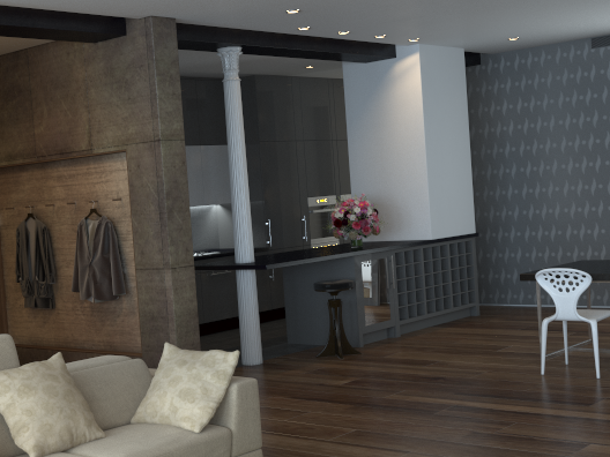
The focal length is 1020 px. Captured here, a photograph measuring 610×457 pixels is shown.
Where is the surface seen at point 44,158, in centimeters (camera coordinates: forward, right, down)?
(884, -229, -62)

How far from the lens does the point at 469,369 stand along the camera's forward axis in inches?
335

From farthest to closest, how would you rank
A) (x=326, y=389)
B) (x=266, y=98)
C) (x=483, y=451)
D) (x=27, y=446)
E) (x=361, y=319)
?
1. (x=266, y=98)
2. (x=361, y=319)
3. (x=326, y=389)
4. (x=483, y=451)
5. (x=27, y=446)

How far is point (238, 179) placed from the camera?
9.30 m

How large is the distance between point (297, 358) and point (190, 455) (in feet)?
15.3

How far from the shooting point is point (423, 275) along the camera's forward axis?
10951mm

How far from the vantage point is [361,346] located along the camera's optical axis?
10.0 m

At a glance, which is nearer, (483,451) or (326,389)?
(483,451)

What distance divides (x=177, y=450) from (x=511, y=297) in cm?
821

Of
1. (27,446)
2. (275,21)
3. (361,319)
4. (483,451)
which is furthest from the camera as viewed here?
(361,319)

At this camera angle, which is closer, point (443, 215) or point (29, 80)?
point (29, 80)

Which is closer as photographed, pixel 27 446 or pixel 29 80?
pixel 27 446

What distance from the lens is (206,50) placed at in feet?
30.5

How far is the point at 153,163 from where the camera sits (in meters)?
8.00

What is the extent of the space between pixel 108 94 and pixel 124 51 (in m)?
0.39

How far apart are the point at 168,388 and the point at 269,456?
1.06m

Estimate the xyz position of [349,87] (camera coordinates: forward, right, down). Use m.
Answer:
(11.51, 0.48, -1.57)

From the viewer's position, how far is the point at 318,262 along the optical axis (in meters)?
10.3

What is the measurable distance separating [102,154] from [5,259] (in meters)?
1.85

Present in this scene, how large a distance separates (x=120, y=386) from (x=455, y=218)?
21.7 ft

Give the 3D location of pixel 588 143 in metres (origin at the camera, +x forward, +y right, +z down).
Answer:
(11.82, 3.13, -0.94)

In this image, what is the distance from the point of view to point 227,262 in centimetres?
959

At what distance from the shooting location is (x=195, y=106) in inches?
477
